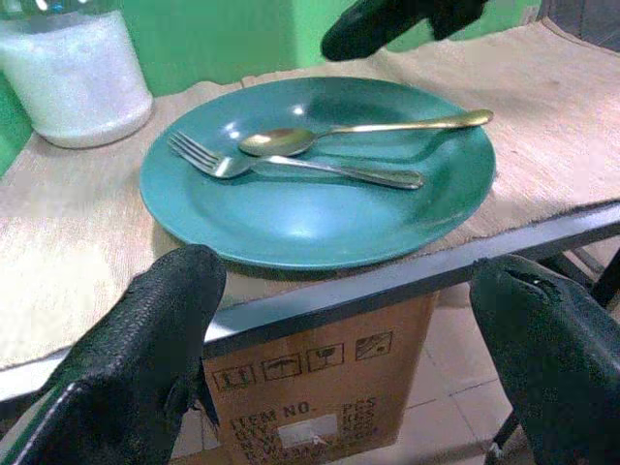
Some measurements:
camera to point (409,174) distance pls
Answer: 27.0 centimetres
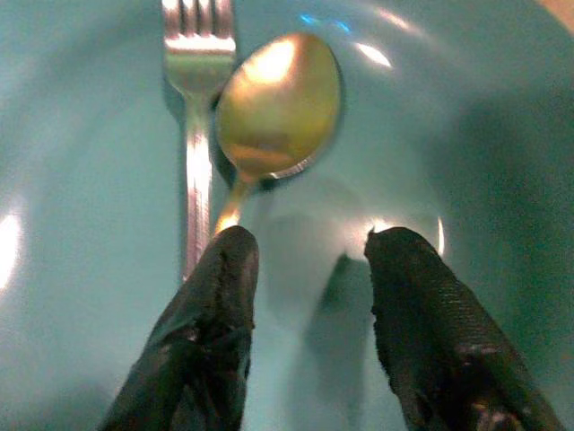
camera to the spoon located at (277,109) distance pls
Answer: 11.7 centimetres
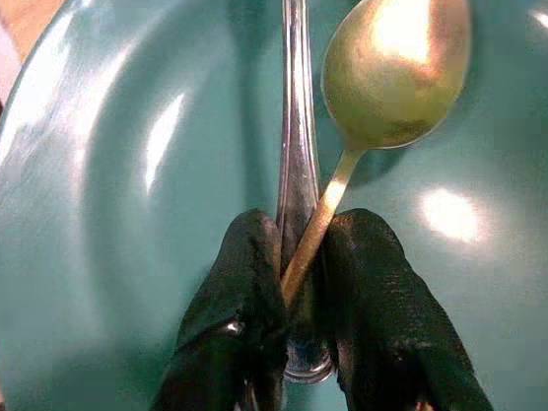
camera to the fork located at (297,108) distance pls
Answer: 10.1 centimetres
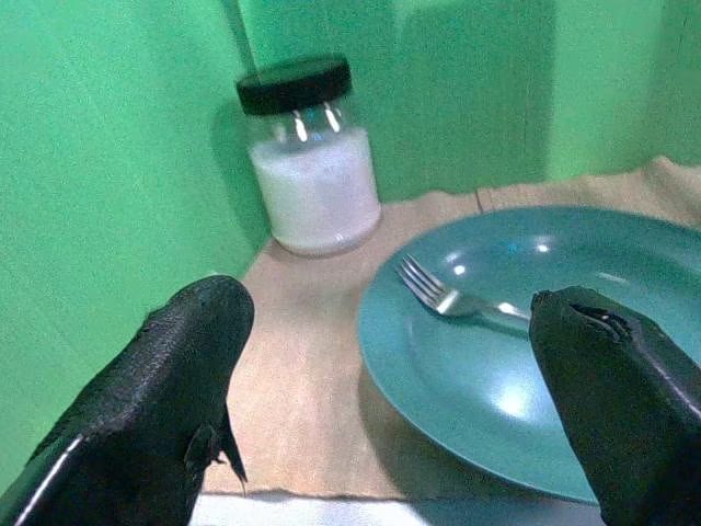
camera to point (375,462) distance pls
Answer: 22.3 centimetres
